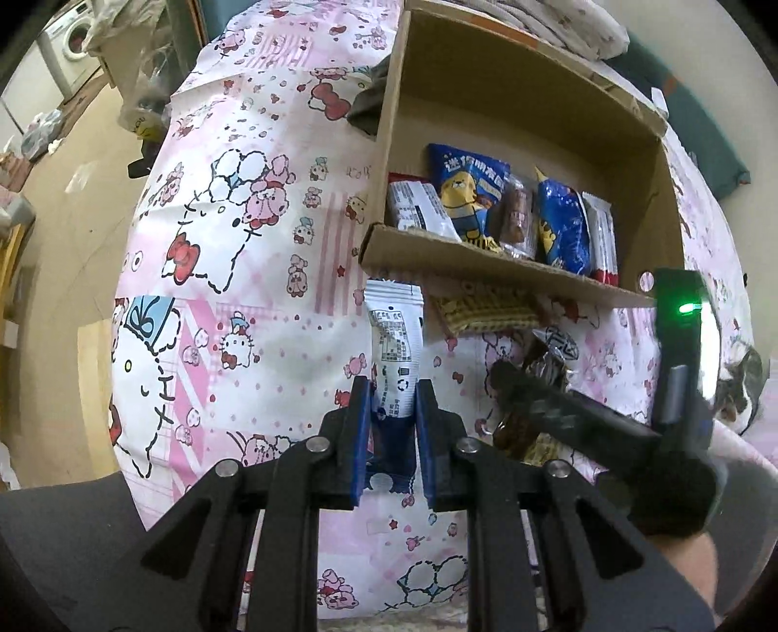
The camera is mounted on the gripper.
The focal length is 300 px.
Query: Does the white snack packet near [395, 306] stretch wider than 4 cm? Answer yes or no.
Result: no
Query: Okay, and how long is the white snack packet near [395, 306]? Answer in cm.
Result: It's about 5.4 cm long.
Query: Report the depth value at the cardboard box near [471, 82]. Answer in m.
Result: It's roughly 0.200 m from the lens.
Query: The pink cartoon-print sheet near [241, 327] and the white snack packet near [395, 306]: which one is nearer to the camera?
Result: The white snack packet, it seems.
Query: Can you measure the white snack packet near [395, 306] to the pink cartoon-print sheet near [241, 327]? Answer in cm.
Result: The distance is about 12.3 cm.
